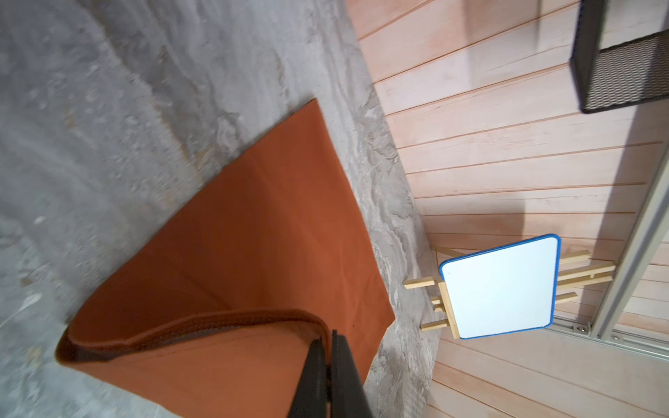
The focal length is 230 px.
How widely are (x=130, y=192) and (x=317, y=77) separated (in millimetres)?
243

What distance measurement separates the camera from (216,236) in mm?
208

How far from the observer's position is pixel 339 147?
0.35 meters

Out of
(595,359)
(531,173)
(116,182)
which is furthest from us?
(595,359)

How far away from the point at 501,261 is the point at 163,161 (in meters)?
0.55

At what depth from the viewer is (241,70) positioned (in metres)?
0.23

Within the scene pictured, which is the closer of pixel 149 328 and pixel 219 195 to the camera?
pixel 149 328

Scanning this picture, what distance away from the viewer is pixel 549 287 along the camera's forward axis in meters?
0.48

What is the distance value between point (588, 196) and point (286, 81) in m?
0.54

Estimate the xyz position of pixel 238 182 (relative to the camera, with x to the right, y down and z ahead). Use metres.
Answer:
(-0.086, -0.027, 0.222)

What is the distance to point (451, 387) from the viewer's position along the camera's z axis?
707 mm

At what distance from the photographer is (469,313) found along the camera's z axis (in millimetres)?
534

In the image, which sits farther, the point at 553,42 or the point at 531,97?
the point at 531,97

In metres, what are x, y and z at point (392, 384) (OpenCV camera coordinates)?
(0.136, 0.343, 0.497)

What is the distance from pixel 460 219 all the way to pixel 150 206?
61.2 cm

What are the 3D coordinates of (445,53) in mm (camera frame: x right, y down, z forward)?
(177, -226, 355)

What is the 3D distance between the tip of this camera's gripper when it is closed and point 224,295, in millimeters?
153

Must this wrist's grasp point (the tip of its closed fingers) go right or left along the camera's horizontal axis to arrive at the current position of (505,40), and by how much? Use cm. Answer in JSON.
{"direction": "right", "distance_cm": 24.0}

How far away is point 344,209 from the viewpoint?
350 mm

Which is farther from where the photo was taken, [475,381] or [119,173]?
[475,381]

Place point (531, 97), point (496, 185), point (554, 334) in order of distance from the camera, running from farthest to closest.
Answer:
point (554, 334), point (496, 185), point (531, 97)

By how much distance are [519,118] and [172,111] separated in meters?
0.48

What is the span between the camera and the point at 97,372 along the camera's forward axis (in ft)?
0.49

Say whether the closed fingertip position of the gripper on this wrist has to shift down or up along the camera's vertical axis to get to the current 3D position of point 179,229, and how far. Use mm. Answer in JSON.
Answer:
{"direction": "up", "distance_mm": 38}

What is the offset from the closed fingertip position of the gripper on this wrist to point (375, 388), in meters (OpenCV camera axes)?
(0.087, 0.259, 0.344)

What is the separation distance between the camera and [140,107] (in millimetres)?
170

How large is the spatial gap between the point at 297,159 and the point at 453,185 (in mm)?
393
